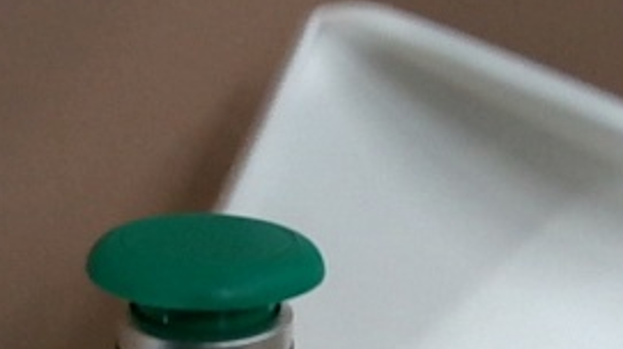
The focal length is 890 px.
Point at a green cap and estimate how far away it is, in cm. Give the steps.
Location: (203, 276)
Opposite edges: (90, 277), (322, 277)
Span in pixels = 322 - 90 = 232 px
Physical span ~ 3.6 cm
Distance = focal length * physical span / span in pixels = 890 * 3.6 / 232 = 13.8 cm
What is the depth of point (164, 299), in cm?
13.2
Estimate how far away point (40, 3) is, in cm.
26.8
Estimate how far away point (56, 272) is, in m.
0.284
